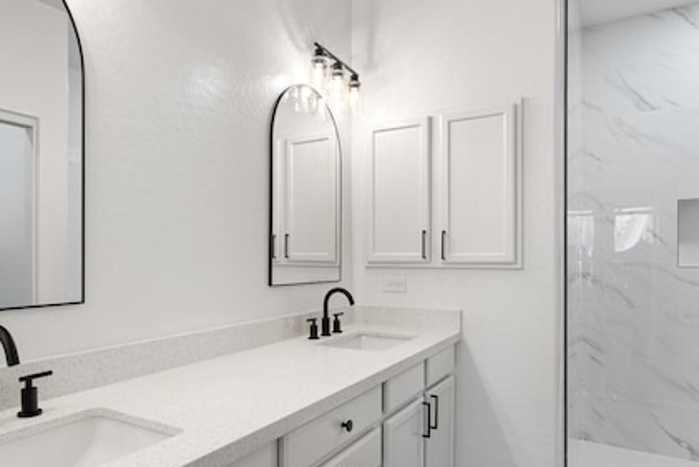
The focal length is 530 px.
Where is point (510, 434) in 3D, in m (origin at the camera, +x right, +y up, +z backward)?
(0.72, -0.91, -2.49)

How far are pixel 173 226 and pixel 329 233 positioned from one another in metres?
1.05

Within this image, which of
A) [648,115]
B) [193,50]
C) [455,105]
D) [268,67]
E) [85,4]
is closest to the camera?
[85,4]

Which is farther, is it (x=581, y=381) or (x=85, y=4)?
(x=581, y=381)

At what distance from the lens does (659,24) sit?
3477mm

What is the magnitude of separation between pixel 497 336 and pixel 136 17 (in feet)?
6.53

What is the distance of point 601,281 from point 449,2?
1.95 m

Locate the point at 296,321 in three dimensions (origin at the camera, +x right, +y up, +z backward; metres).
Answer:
(-0.24, -0.39, -2.34)

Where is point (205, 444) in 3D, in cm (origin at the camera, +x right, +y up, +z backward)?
(-28, -41, -99)

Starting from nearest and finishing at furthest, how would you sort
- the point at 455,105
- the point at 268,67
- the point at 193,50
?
1. the point at 193,50
2. the point at 268,67
3. the point at 455,105

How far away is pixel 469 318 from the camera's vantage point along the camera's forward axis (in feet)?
8.51

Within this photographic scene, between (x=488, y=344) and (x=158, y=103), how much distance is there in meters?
1.80

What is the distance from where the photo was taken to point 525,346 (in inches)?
97.6

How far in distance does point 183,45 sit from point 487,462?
2.21 metres

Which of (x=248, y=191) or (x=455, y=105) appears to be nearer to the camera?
(x=248, y=191)

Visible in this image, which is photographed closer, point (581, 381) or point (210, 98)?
point (210, 98)

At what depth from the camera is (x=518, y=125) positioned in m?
2.51

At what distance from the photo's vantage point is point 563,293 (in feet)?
8.63

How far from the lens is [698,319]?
129 inches

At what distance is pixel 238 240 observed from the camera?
2.00 metres

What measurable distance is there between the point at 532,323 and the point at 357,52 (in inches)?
64.9

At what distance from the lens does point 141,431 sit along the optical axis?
113cm

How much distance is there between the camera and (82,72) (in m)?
1.37
